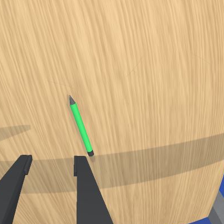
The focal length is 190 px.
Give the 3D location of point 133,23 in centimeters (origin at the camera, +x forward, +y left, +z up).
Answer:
(19.1, -2.5, 9.5)

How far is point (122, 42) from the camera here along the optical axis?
0.198 meters

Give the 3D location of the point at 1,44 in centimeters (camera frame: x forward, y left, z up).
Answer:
(17.6, 12.0, 7.7)

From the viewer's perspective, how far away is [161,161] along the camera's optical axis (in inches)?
10.83

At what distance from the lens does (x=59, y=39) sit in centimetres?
18.7

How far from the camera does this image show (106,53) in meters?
0.201

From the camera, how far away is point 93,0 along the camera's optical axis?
0.175m

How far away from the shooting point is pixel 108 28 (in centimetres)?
19.0

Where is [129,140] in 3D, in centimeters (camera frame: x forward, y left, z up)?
(25.1, -2.4, -3.7)

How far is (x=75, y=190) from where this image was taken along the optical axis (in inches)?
10.94

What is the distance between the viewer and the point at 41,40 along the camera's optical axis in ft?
0.602

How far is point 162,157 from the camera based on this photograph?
10.74 inches
